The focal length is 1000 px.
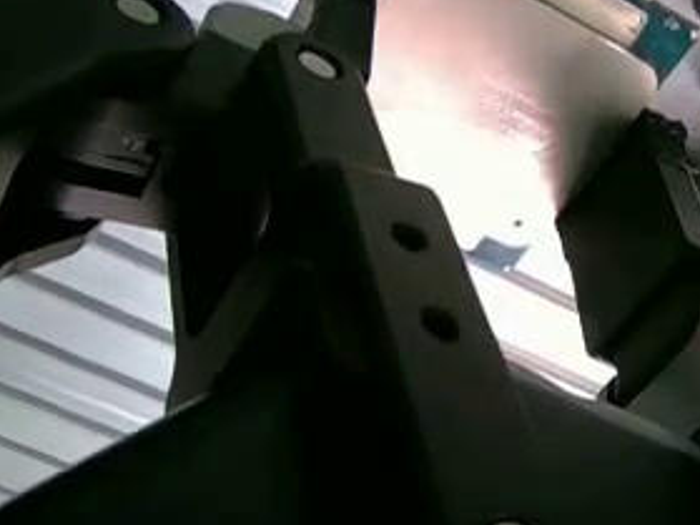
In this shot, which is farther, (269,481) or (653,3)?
(653,3)

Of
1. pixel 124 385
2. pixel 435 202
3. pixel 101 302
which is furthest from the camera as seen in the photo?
pixel 124 385

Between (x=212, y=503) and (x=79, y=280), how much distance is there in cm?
43.2

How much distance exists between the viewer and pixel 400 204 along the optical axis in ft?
0.290

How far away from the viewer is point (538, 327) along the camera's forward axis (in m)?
0.474

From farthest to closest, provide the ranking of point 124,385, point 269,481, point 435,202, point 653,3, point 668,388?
point 124,385, point 653,3, point 668,388, point 435,202, point 269,481

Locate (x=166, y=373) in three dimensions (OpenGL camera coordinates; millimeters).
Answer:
(-91, -54, -516)

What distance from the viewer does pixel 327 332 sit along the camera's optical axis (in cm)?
8.0

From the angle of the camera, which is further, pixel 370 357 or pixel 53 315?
pixel 53 315

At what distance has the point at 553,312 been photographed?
1.532ft

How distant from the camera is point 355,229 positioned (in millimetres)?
83

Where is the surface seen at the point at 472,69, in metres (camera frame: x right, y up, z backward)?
(0.018, 0.028, -0.142)

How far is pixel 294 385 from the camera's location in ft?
0.257

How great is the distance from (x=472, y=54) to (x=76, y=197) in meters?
0.062

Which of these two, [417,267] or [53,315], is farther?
[53,315]

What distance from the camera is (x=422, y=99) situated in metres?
0.145

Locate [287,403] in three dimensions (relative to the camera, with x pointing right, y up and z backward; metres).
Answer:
(-0.005, -0.010, -0.077)

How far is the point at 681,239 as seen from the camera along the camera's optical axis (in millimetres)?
127

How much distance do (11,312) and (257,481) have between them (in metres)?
0.458

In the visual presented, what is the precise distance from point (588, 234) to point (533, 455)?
0.084m

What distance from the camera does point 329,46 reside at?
0.394 feet

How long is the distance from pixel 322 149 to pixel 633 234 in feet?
0.204

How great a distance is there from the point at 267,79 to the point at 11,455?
509mm
